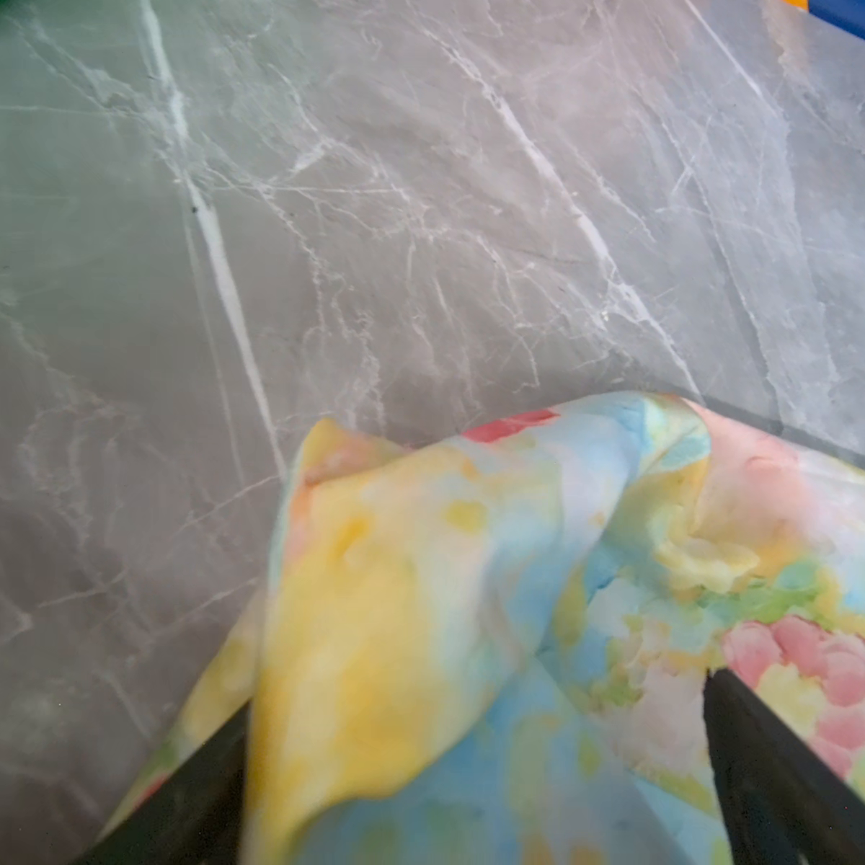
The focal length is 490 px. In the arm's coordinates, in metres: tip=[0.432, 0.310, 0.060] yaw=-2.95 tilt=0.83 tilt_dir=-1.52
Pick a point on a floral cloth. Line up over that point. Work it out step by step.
Floral cloth: pixel (761, 548)
Going straight down, the gripper lands at: (482, 674)
Offset right in the image ~ 0.080 m
Offset up in the image ~ 0.032 m
Image right, in the arm's axes = (cos(yaw), sin(yaw)) = (cos(-2.95), sin(-2.95)) = (-0.982, -0.190)
Image up, in the arm's axes = (-sin(yaw), cos(yaw)) = (0.190, -0.982)
Move = offset right * image right + offset up * image up = 0.080 * (-0.982, -0.190) + 0.032 * (0.190, -0.982) = (-0.072, -0.047) m
New position = tip + move = (0.432, 0.310) + (-0.072, -0.047) = (0.360, 0.263) m
Distance to move = sqrt((-0.072)**2 + (-0.047)**2) = 0.086 m
Lined up already (within 0.02 m)? 0.086 >= 0.02, so no
